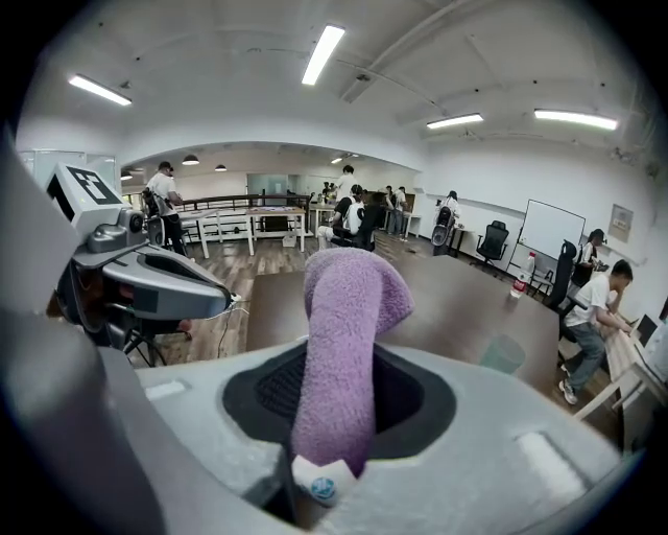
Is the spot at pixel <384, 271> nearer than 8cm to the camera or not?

No

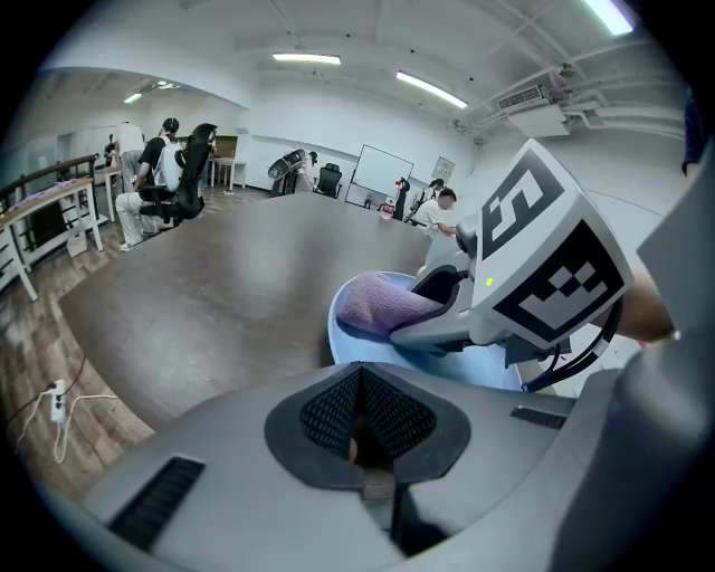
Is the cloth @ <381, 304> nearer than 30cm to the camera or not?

Yes

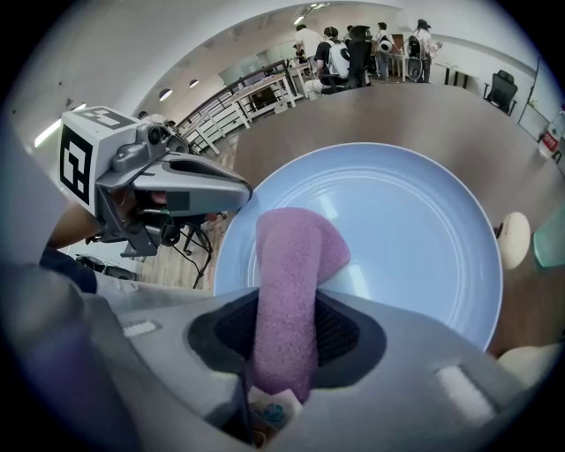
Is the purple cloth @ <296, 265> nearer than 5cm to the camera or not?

No

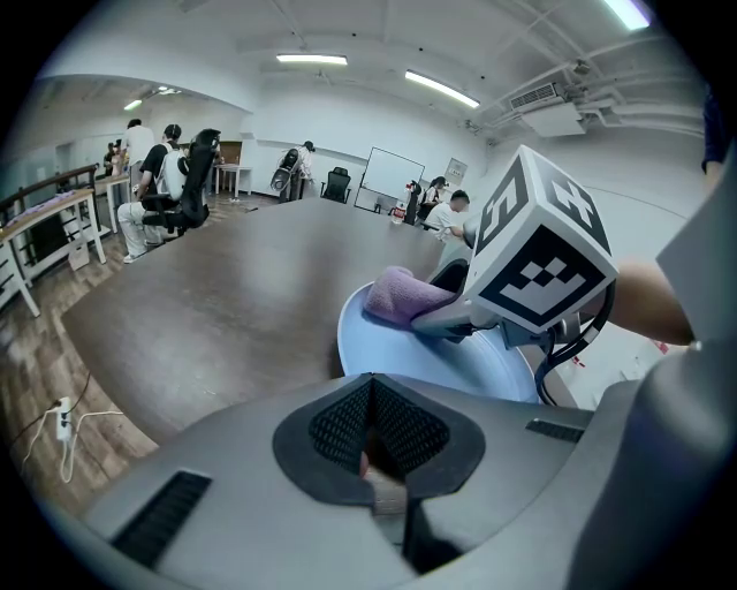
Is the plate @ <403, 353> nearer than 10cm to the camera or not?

No

